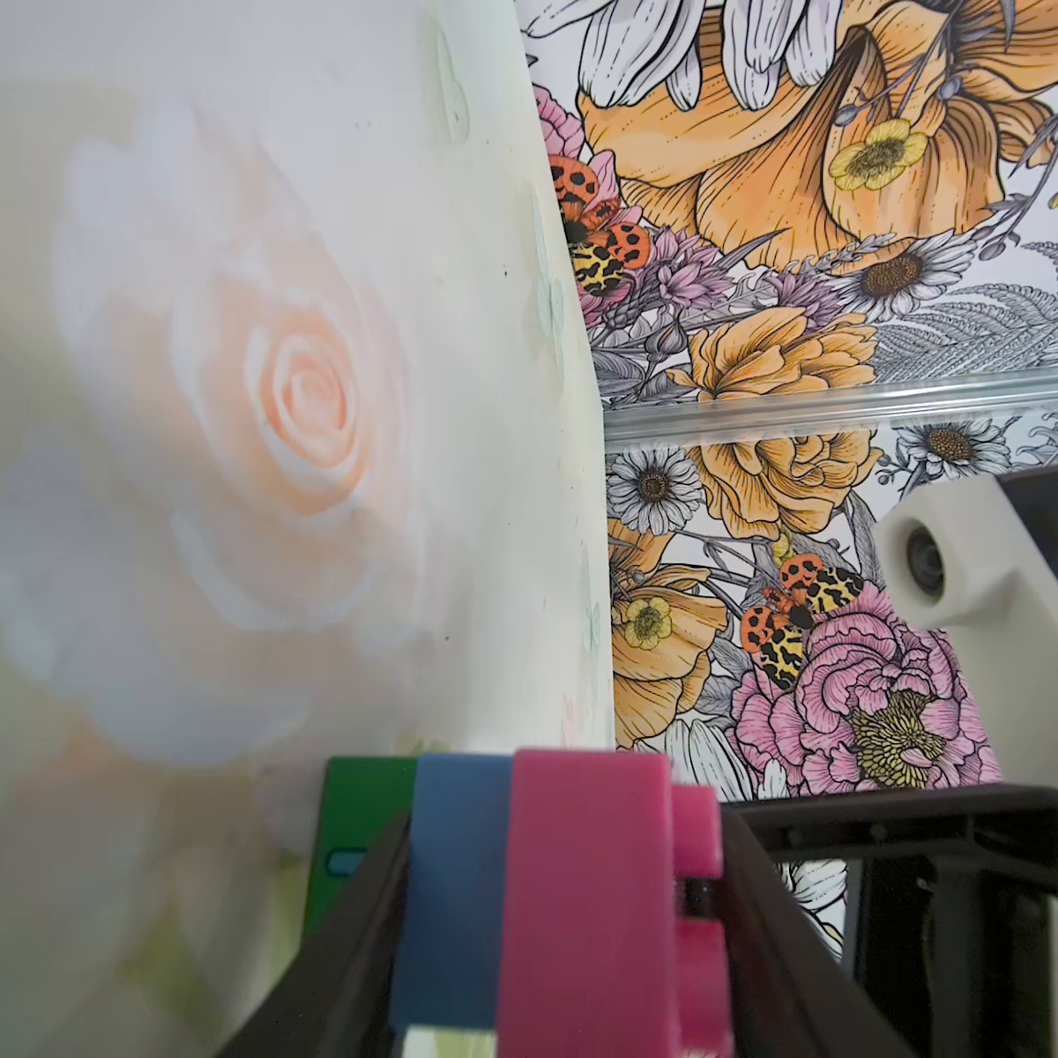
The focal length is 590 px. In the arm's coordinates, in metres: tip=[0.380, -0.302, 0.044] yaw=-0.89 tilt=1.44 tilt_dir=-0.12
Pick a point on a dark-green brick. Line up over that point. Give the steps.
Dark-green brick: at (363, 807)
Going straight down, the gripper lands at: (377, 840)
Offset right in the image: about -0.003 m
Offset up in the image: about 0.005 m
Image right, in the arm's axes = (cos(yaw), sin(yaw)) = (cos(-0.89), sin(-0.89)) = (0.629, -0.777)
Image up, in the arm's axes = (-sin(yaw), cos(yaw)) = (0.777, 0.629)
Move = offset right * image right + offset up * image up = -0.003 * (0.629, -0.777) + 0.005 * (0.777, 0.629) = (0.002, 0.005) m
New position = tip + move = (0.380, -0.302) + (0.002, 0.005) = (0.382, -0.297) m
Distance to move = sqrt(0.002^2 + 0.005^2) = 0.005 m
Lined up before the move (within 0.02 m)? 0.005 < 0.02, so yes
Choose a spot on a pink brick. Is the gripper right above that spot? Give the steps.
Pink brick: at (593, 898)
Going straight down, the gripper lands at: (377, 840)
Offset right in the image: about -0.034 m (measured in the arm's xy plane; from this camera angle, the point appears right of the landing spot)
Offset up in the image: about 0.001 m
Image right, in the arm's axes = (cos(yaw), sin(yaw)) = (cos(-0.89), sin(-0.89)) = (0.629, -0.777)
Image up, in the arm's axes = (-sin(yaw), cos(yaw)) = (0.777, 0.629)
Move = offset right * image right + offset up * image up = -0.034 * (0.629, -0.777) + 0.001 * (0.777, 0.629) = (-0.021, 0.027) m
New position = tip + move = (0.380, -0.302) + (-0.021, 0.027) = (0.359, -0.275) m
Distance to move = sqrt((-0.021)^2 + 0.027^2) = 0.034 m
Lined up (within 0.02 m)? 0.034 >= 0.02, so no
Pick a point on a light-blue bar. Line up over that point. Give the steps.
Light-blue bar: at (456, 870)
Going straight down, the gripper lands at: (377, 840)
Offset right in the image: about -0.024 m (measured in the arm's xy plane; from this camera angle, the point appears right of the landing spot)
Offset up in the image: about 0.001 m
Image right, in the arm's axes = (cos(yaw), sin(yaw)) = (cos(-0.89), sin(-0.89)) = (0.629, -0.777)
Image up, in the arm's axes = (-sin(yaw), cos(yaw)) = (0.777, 0.629)
Move = offset right * image right + offset up * image up = -0.024 * (0.629, -0.777) + 0.001 * (0.777, 0.629) = (-0.014, 0.019) m
New position = tip + move = (0.380, -0.302) + (-0.014, 0.019) = (0.366, -0.283) m
Distance to move = sqrt((-0.014)^2 + 0.019^2) = 0.024 m
Lined up before the move (within 0.02 m)? 0.024 >= 0.02, so no
